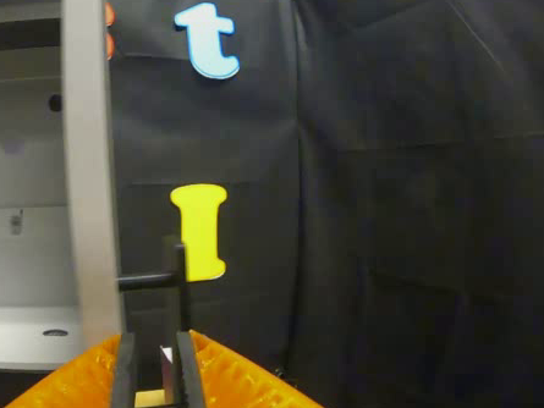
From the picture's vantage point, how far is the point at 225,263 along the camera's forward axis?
43.73 inches

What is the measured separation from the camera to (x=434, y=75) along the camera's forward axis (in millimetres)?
902

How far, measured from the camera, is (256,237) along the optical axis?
3.776 ft

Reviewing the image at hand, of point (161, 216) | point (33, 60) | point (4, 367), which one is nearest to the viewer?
point (4, 367)

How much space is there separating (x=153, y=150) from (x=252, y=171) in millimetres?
292

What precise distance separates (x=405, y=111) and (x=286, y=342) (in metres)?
0.847

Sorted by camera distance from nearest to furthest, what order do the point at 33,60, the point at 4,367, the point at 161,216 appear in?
the point at 4,367 < the point at 33,60 < the point at 161,216

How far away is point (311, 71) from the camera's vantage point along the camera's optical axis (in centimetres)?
121.9

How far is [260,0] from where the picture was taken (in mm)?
1162

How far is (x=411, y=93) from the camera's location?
0.969m

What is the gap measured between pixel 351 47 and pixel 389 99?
0.236m

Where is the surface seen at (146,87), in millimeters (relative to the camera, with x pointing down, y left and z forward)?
(-360, 328, 993)

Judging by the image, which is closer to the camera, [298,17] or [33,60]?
[33,60]

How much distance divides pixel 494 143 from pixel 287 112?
0.634 meters

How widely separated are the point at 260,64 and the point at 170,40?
11.33 inches

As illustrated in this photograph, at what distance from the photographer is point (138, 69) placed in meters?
0.982

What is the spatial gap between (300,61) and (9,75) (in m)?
0.894

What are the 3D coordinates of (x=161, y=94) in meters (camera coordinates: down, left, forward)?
(-0.340, 0.288, 1.014)

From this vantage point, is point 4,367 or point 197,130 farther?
point 197,130

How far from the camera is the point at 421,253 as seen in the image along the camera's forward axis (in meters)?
0.987

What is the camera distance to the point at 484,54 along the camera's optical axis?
0.759m

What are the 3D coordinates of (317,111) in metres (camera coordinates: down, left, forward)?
(-0.321, -0.151, 1.222)
